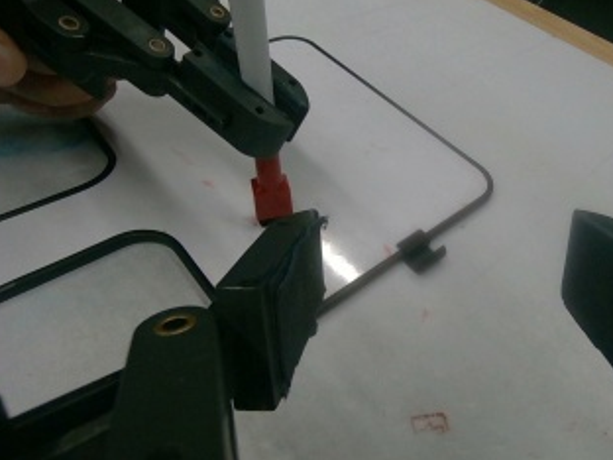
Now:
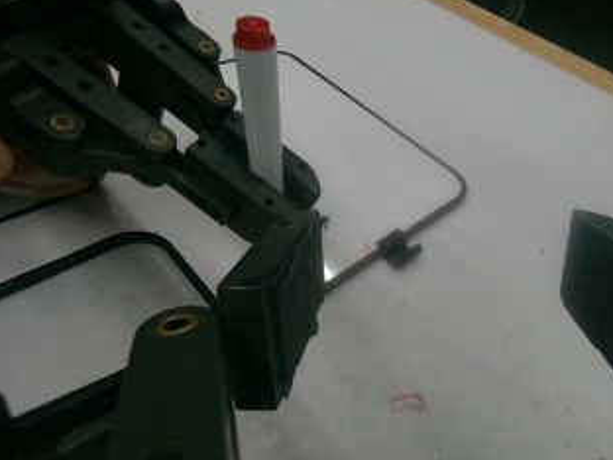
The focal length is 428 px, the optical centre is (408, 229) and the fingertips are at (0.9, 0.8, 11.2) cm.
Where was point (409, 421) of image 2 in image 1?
[431, 443]
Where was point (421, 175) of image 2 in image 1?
[444, 172]
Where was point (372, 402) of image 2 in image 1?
[391, 421]
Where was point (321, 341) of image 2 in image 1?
[337, 352]
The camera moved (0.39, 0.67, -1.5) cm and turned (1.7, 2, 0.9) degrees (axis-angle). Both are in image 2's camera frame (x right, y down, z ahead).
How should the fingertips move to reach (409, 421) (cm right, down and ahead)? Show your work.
Match in image 1: (431, 443)
Lens distortion: small
Without the rotation = (431, 443) rotated by (-1.7, -2, -0.9) degrees = (420, 459)
Disparity in y = 459 - 421 = 38 px
Pixels from centre = 459 - 229 = 230 px
Depth = (focal length * move down - pixels from centre * move ahead) / disparity = (428 * 0.67 - 230 * (-1.5)) / 38 = (286.76 - (-345)) / 38 = 631.76 / 38 = 16.6 cm
Right of the camera = (x - centre x) * depth / focal length = (409 - 408) * 16.6 / 428 = 0.0 cm
Down from the camera = (y - centre y) * depth / focal length = (421 - 229) * 16.6 / 428 = 7.4 cm
From the fingertips = (right, down, depth) - fingertips = (0.0, 7.4, 16.6) - (0.9, 0.8, 11.2) = (-0.9, 6.6, 5.4) cm
Would the fingertips close on that exact spot? no
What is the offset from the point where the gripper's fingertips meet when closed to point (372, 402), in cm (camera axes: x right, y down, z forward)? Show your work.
Match in image 1: (391, 421)
Lens distortion: small
Without the rotation = (391, 421) rotated by (-1.7, -2, -0.9) degrees = (379, 437)
Disparity in y = 437 - 402 = 35 px
Pixels from centre = 437 - 229 = 208 px
Depth = (focal length * move down - pixels from centre * move ahead) / disparity = (428 * 0.67 - 208 * (-1.5)) / 35 = (286.76 - (-312)) / 35 = 598.76 / 35 = 17.1 cm
Right of the camera = (x - centre x) * depth / focal length = (372 - 408) * 17.1 / 428 = -1.4 cm
Down from the camera = (y - centre y) * depth / focal length = (402 - 229) * 17.1 / 428 = 6.9 cm
From the fingertips = (right, down, depth) - fingertips = (-1.4, 6.9, 17.1) - (0.9, 0.8, 11.2) = (-2.3, 6.1, 5.9) cm
Would the fingertips close on that exact spot? no
